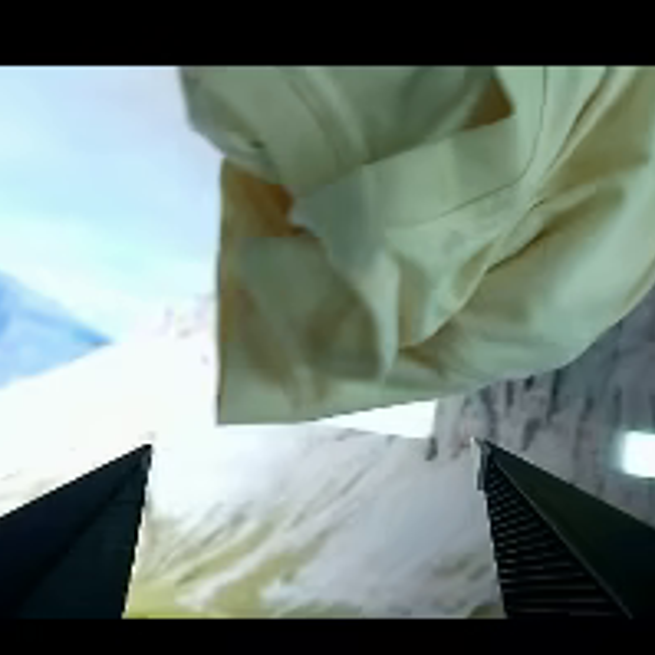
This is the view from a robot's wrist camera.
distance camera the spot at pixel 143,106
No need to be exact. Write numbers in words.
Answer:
three hundred three millimetres
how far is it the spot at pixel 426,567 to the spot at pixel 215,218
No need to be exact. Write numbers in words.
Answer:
one hundred sixty-eight millimetres
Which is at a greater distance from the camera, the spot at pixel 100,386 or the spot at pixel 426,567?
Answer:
the spot at pixel 426,567
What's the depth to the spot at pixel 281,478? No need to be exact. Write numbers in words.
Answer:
three hundred eight millimetres
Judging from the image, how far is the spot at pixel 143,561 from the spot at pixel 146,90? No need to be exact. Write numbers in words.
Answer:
one hundred seventy-seven millimetres
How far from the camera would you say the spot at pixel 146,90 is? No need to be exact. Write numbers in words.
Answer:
three hundred four millimetres
